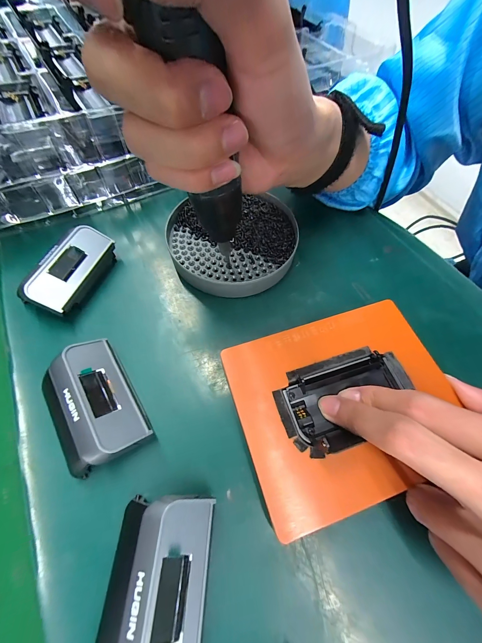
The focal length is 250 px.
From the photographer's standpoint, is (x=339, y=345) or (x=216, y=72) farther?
(x=339, y=345)

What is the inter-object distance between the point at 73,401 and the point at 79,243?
5.06 inches

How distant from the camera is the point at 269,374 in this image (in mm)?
168

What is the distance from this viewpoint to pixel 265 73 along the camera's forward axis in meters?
0.096

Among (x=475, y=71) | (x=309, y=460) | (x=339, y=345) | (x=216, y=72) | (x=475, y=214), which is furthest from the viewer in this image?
(x=475, y=214)

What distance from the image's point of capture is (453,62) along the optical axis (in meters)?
0.193

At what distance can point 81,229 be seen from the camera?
20.7cm

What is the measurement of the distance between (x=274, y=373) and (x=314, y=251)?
133 mm

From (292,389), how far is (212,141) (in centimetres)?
14.1

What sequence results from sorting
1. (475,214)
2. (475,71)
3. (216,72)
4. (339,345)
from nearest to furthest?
(216,72), (339,345), (475,71), (475,214)

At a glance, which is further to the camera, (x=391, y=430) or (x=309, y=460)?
(x=309, y=460)

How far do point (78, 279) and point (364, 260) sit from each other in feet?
0.808

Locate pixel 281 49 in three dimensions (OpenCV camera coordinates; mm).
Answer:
(15, -99, 92)

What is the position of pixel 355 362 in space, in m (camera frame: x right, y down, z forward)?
(0.078, 0.028, 0.172)

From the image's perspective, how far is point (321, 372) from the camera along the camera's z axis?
169 mm

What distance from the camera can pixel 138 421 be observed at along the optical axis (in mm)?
153

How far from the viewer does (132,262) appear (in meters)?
0.236

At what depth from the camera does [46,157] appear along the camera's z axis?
21.5cm

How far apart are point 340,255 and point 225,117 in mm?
168

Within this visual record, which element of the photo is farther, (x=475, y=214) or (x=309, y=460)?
(x=475, y=214)

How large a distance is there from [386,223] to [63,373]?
0.995ft

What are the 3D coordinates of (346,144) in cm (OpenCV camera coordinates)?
(7.7, -13.0, 18.6)

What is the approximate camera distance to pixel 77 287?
0.196 m
